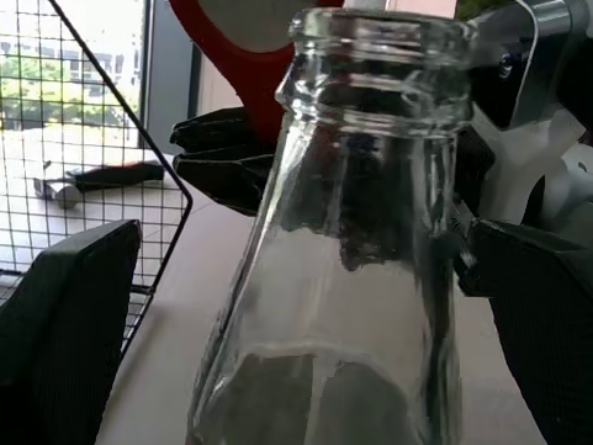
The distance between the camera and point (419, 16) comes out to 8.5 cm.
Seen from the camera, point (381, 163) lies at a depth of 9.3 cm.
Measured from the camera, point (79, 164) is 54.0 cm away.
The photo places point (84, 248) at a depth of 7.7 cm.
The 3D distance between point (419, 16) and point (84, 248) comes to 6.9 cm.
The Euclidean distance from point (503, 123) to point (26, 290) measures 14.3 cm.
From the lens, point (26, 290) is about 6.4 cm away.
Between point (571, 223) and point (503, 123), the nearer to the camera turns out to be point (503, 123).
